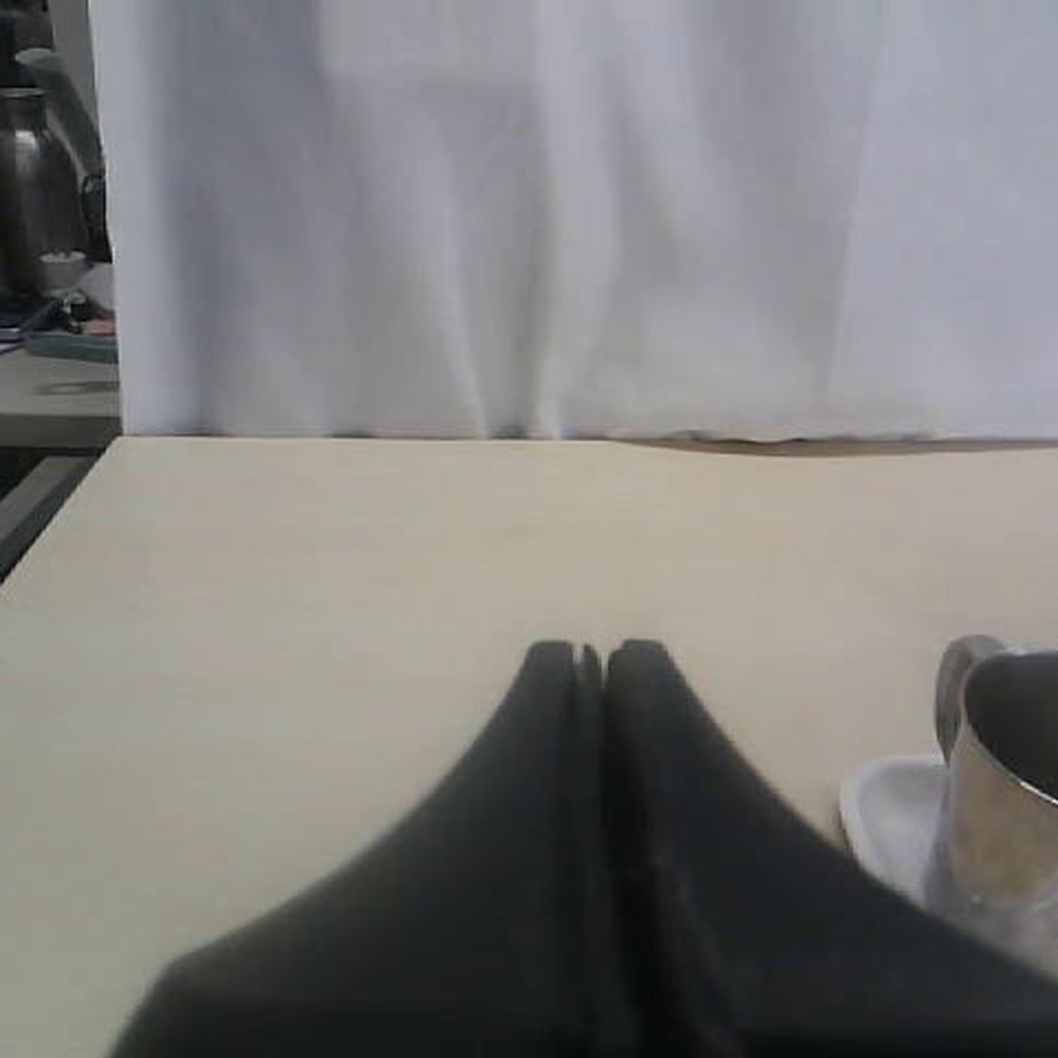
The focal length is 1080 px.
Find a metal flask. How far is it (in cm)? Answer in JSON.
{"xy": [38, 219], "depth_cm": 94.4}
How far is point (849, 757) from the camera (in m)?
0.438
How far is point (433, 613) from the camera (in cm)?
52.0
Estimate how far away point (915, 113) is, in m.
0.616
